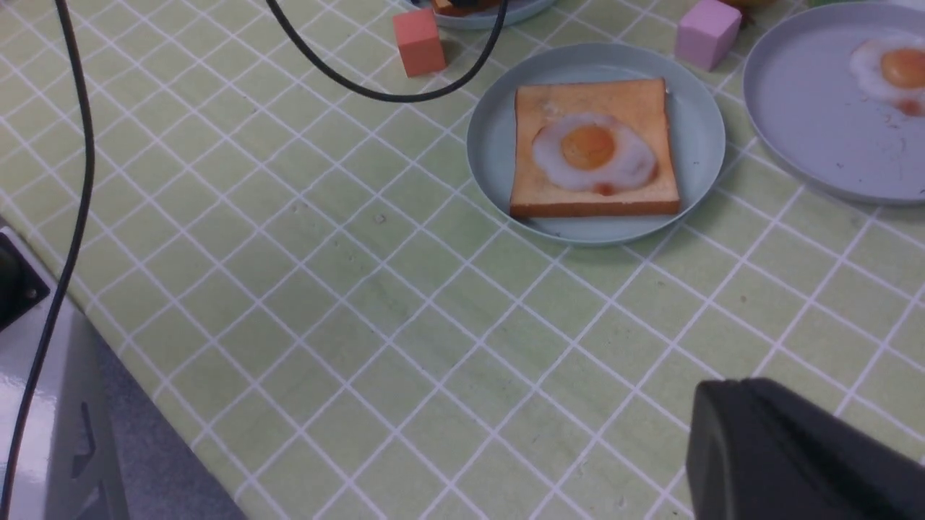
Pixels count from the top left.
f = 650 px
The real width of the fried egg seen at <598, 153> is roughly 8.7 cm.
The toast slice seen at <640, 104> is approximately 10.9 cm in width.
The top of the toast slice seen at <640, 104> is 2.2 cm above the table.
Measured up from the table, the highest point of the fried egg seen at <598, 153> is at 2.6 cm.
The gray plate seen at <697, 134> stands 1.6 cm high.
